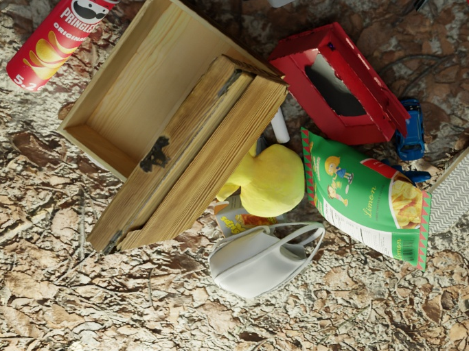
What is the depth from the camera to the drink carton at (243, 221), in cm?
119.3
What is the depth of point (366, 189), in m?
1.01
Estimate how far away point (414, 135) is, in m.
1.08
